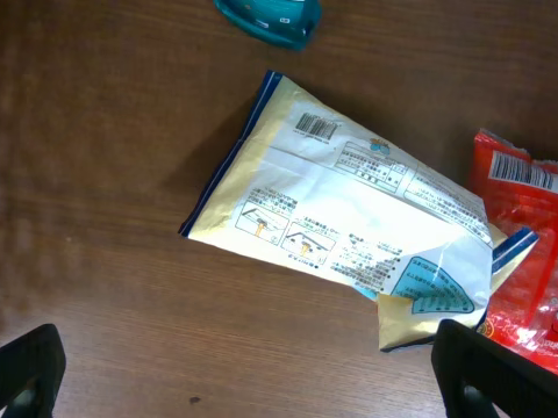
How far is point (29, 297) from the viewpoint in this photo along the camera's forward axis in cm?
29.0

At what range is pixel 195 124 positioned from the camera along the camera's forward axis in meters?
0.285

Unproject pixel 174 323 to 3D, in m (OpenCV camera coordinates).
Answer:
(-0.083, 0.091, 0.295)

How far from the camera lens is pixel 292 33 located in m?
0.268

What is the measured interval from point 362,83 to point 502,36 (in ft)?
0.353

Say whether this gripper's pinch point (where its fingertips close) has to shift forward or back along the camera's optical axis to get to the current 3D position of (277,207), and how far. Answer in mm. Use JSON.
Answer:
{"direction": "forward", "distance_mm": 149}

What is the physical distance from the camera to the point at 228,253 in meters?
0.293

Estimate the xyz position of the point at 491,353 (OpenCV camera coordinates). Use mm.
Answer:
(42, 29, 77)

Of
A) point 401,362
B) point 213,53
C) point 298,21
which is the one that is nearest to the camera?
point 298,21

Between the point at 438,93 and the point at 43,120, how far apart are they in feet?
0.993

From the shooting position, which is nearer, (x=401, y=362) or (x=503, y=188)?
(x=503, y=188)

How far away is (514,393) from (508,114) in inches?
10.86

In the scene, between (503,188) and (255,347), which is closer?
(503,188)

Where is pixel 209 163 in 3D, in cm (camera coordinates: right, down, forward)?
(-5.3, -3.5, 28.7)

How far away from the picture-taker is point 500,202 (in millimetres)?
266

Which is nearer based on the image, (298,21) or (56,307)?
(298,21)

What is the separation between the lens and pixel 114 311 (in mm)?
293

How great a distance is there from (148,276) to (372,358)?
0.188m

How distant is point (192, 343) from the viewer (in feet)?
0.974

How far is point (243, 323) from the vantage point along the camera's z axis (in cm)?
29.7

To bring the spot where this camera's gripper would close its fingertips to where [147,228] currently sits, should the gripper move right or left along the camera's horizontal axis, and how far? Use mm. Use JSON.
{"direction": "left", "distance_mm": 95}

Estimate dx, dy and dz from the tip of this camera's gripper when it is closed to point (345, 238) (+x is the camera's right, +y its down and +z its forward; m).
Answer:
(0.050, -0.015, 0.150)

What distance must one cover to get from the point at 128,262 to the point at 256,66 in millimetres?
181

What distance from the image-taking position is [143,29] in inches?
10.95

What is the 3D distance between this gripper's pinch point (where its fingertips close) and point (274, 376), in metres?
0.230

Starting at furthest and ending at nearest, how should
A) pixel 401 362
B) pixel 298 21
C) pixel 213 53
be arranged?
pixel 401 362 → pixel 213 53 → pixel 298 21

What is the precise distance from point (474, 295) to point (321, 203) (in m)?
0.106
